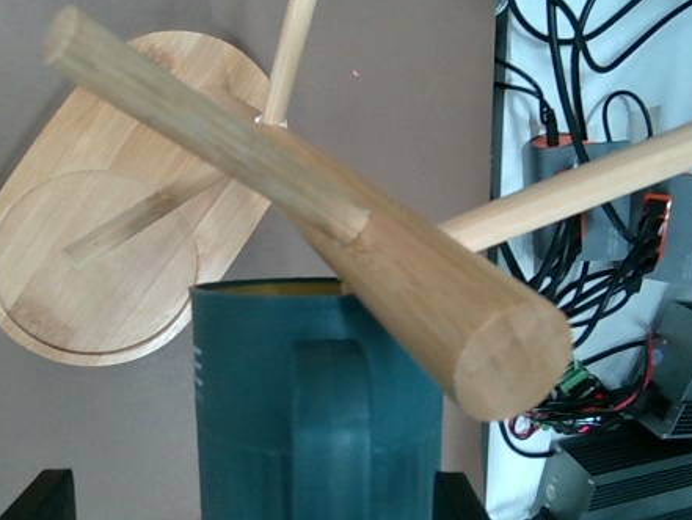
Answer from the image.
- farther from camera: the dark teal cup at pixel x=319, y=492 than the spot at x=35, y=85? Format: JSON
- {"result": false}
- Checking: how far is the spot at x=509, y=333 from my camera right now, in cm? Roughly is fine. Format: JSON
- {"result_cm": 10}
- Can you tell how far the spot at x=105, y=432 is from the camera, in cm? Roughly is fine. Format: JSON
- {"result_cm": 41}
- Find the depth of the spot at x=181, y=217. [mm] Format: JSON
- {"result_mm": 363}
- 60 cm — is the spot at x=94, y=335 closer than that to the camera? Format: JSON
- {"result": true}
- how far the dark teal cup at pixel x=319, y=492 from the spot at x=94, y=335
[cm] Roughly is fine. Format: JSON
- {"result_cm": 28}
